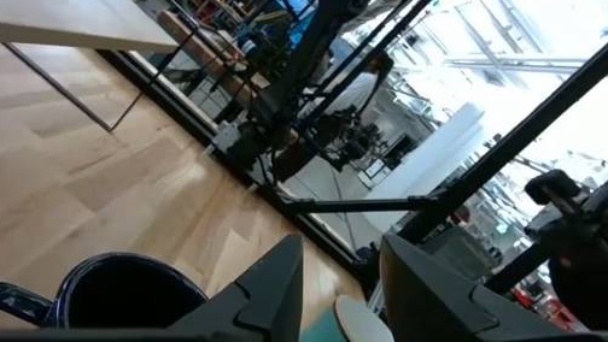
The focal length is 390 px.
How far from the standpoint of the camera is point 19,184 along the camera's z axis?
330mm

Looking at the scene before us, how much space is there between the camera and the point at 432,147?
3947mm

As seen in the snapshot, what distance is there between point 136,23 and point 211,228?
261 mm

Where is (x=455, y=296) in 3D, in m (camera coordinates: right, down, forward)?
(0.027, 0.023, 0.068)

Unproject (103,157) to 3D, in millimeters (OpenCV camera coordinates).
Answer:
(-235, -16, 461)

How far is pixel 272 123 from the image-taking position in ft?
2.463

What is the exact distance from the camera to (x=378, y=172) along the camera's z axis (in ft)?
13.615

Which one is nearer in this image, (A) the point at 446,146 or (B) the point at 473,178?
(B) the point at 473,178

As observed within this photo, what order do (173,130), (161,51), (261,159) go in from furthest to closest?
(261,159) > (173,130) > (161,51)

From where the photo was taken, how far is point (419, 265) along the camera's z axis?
8.3 cm

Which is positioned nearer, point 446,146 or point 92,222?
point 92,222

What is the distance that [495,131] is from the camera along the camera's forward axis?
3872 millimetres

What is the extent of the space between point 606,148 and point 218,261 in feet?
14.637

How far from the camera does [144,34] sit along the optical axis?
1.296 feet

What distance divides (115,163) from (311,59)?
35.7 cm

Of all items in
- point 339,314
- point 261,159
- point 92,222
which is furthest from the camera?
point 261,159

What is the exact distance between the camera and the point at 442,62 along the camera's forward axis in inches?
171.91

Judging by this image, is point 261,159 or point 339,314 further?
point 261,159

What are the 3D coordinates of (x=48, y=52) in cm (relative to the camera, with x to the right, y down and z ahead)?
(-35.9, -16.7, 55.9)

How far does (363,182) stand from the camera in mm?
4092

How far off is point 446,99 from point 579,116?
1282 millimetres

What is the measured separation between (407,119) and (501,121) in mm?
927

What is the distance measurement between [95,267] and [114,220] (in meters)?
0.201
